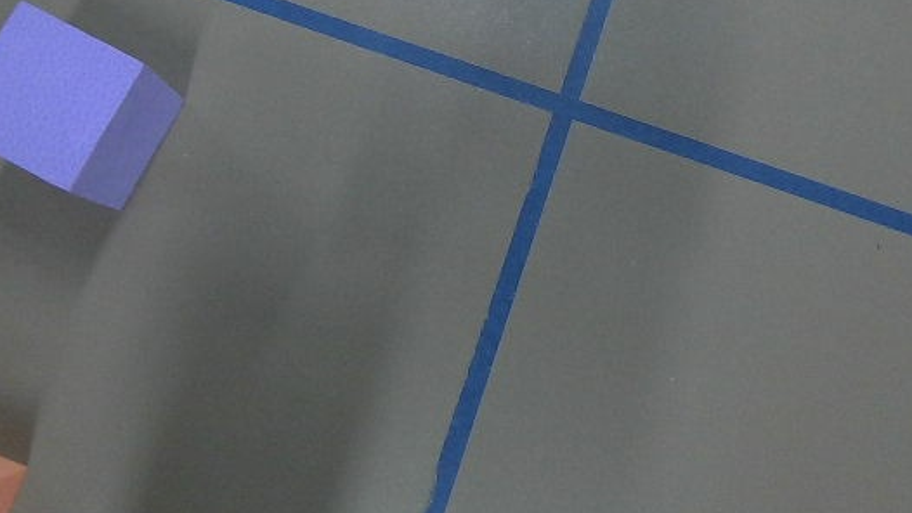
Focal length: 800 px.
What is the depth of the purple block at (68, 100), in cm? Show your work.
Physical span ≈ 6.0 cm
Edges: (31, 173), (100, 42)
Span in pixels = √((100 − 31)² + (173 − 42)²) = 148 px
Distance from the camera = focal length × physical span ÷ span in pixels = 800 × 6.0 ÷ 148 = 32.4 cm
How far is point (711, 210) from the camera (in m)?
0.388
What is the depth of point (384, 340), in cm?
37.1
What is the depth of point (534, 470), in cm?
36.3
